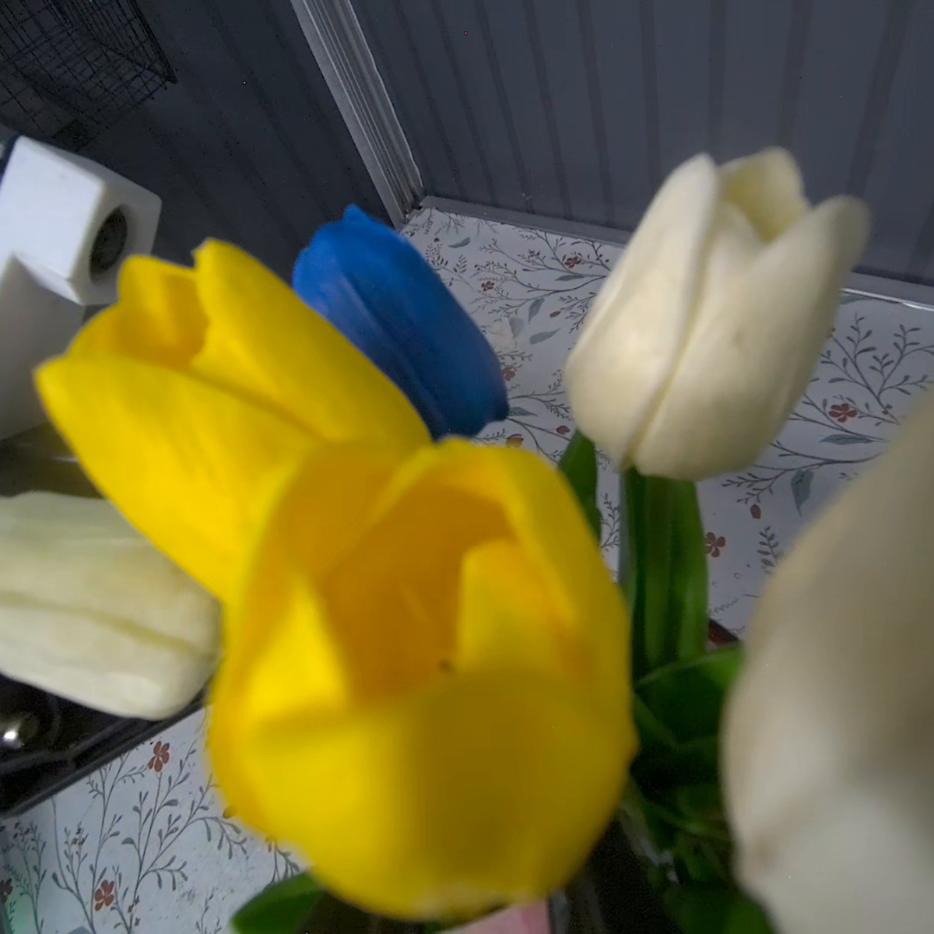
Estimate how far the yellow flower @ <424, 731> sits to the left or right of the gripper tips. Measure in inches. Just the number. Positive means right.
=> -0.3
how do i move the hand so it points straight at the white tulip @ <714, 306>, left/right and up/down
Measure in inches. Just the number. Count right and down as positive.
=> 1.2, -2.9
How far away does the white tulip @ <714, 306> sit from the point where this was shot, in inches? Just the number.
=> 2.8
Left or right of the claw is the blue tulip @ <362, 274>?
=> left
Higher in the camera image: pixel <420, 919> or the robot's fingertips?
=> the robot's fingertips
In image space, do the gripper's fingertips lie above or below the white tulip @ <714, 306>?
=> below
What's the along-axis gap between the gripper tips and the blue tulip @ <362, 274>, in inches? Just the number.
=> 0.9
